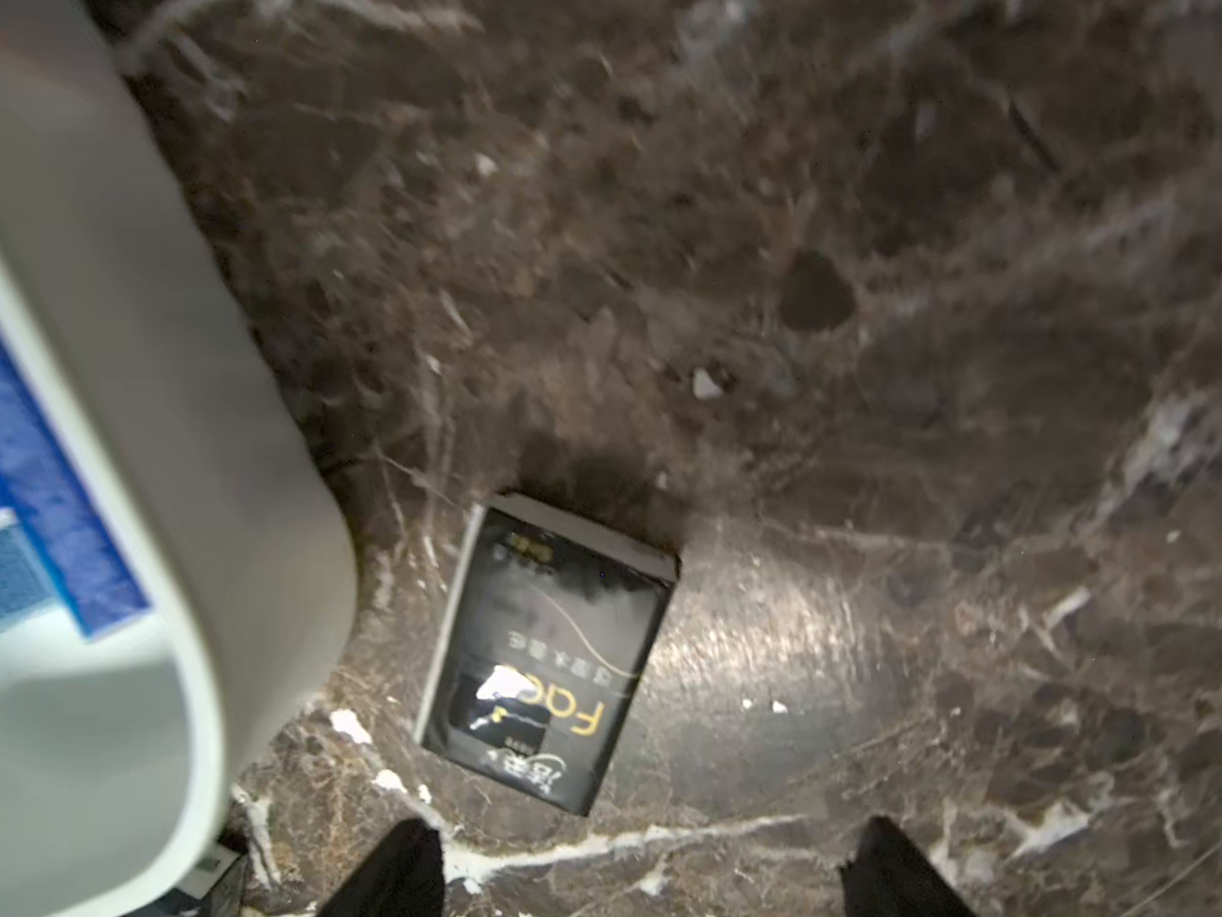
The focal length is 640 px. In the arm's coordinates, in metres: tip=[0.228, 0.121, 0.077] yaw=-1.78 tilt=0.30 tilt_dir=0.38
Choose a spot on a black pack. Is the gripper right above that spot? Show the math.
Black pack: at (547, 654)
Spot straight below the gripper: (686, 632)
Gap right in the picture ≈ -0.029 m
Gap up in the picture ≈ 0.003 m
Picture right, in the arm's axes = (cos(yaw), sin(yaw)) = (cos(-1.78), sin(-1.78)) = (-0.208, -0.978)
Picture up, in the arm's axes = (-sin(yaw), cos(yaw)) = (0.978, -0.208)
Move = gap right × picture right + gap up × picture up = -0.029 × (-0.208, -0.978) + 0.003 × (0.978, -0.208) = (0.009, 0.028) m
New position = tip + move = (0.228, 0.121) + (0.009, 0.028) = (0.237, 0.149) m
Length of the move = √(0.009² + 0.028²) = 0.029 m
Lined up (within 0.02 m)? 0.029 ≥ 0.02, so no
